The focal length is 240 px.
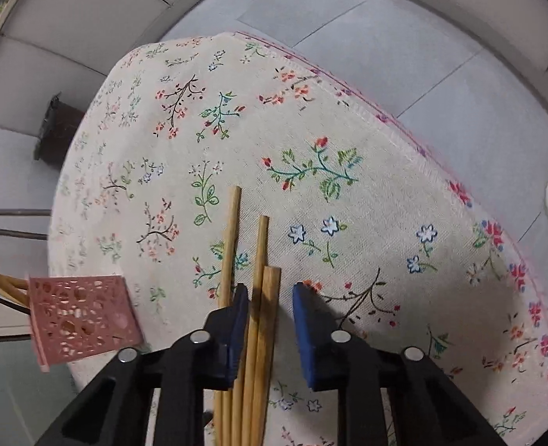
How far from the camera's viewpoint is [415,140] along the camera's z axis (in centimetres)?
10.7

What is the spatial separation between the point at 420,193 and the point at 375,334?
7.2 cm

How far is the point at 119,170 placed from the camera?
0.201 metres

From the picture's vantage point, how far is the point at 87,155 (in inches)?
10.09

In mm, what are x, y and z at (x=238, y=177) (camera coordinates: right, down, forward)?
(-22, -28, 146)

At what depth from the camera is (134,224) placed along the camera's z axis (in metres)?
0.192

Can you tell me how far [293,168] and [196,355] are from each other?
10.2cm

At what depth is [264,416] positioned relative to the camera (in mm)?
122

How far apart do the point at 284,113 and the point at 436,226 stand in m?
0.104

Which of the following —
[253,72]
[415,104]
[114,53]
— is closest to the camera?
[253,72]

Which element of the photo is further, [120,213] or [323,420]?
[120,213]

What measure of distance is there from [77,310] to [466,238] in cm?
26.2

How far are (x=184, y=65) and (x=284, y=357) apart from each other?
26.0cm

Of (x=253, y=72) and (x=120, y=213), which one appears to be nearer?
(x=253, y=72)

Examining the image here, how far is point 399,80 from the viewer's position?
1.150 ft

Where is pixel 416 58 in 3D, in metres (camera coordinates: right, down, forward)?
(0.285, -0.332, 0.334)

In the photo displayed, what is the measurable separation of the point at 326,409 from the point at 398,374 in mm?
74

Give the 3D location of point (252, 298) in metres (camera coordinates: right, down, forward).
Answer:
(-0.012, 0.042, 0.132)

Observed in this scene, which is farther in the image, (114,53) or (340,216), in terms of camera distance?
(114,53)

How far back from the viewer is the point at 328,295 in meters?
0.117

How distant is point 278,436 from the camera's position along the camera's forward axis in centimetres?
11.6

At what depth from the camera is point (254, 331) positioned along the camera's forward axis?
12.8 cm

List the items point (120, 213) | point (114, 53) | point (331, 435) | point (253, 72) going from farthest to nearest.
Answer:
point (114, 53) → point (120, 213) → point (253, 72) → point (331, 435)
